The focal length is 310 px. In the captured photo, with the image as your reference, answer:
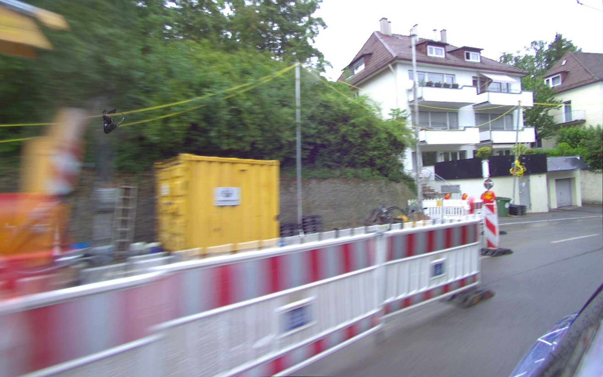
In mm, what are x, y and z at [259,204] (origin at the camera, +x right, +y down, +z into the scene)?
(-943, 453, 7700)

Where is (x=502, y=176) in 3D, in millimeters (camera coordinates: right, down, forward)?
(11591, -472, 17574)

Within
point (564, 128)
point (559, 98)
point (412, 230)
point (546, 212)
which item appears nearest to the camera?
point (412, 230)

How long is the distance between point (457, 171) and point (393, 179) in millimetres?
7012

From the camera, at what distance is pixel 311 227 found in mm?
10941

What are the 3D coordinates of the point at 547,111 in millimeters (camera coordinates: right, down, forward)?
(23670, -6675, 29456)

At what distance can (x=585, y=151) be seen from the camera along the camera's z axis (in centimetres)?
2521

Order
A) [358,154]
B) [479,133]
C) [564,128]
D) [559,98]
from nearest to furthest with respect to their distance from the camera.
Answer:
[358,154] < [479,133] < [564,128] < [559,98]

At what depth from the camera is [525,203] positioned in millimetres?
18407

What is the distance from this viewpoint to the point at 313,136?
12.1 m

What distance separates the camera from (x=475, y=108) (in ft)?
78.5

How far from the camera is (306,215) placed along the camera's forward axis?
10898 millimetres

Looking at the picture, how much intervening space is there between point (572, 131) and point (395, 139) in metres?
22.9

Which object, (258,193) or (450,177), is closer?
(258,193)

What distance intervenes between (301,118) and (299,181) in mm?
2223

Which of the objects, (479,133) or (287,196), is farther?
(479,133)

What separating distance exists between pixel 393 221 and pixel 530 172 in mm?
12919

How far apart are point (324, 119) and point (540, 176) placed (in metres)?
15.3

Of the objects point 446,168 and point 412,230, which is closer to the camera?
point 412,230

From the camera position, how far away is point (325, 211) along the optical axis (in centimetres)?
1214

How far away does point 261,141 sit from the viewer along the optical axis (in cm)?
1066

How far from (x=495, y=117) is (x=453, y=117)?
464 cm

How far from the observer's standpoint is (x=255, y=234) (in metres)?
7.65
